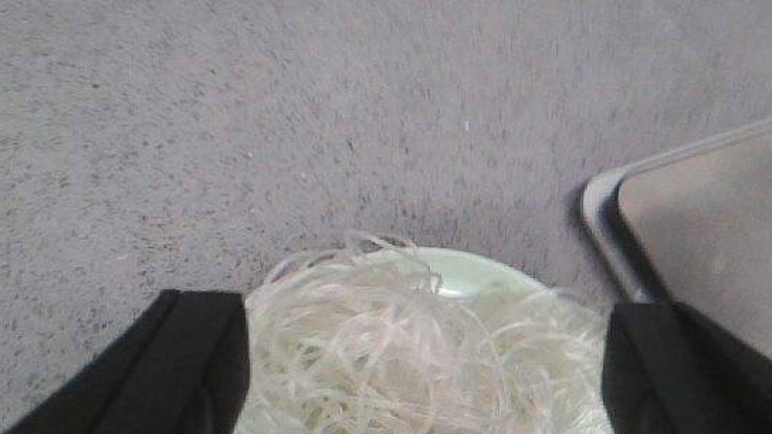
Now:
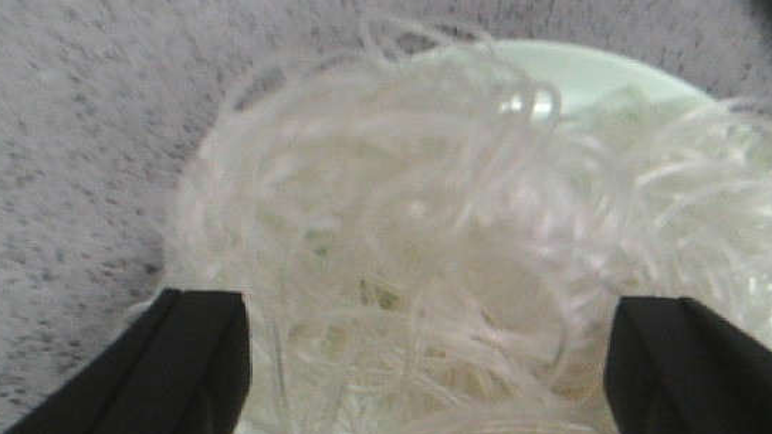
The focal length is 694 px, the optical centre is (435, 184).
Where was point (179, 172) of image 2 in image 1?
hidden
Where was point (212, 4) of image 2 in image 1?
[237, 216]
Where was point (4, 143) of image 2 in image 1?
[88, 300]
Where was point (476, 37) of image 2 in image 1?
[406, 245]
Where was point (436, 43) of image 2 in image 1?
[381, 247]
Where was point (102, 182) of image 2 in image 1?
hidden
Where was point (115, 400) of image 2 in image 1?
on the gripper
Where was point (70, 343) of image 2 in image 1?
out of view
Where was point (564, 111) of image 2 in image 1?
[460, 293]
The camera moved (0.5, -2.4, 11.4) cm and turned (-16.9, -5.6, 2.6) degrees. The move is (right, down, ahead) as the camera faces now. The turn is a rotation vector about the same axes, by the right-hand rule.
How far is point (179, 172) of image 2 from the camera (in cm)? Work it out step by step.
In image 1: hidden, so can't triangulate
Depth by eye ≈ 20.1 cm
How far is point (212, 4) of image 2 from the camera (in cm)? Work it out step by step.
In image 1: (237, 216)
Lens distortion: small
Without the rotation = (237, 216) rotated by (16.9, 5.6, -2.6) degrees = (301, 17)
Shift in x = 301 - 212 = 89 px
Pixels from centre = 301 - 435 = -134 px
Depth = (focal length × move right - pixels from centre × move ahead) / shift = (694 × 0.5 - (-134) × 11.4) / 89 = (347 - (-1527.6)) / 89 = 1874.6 / 89 = 21.1 cm
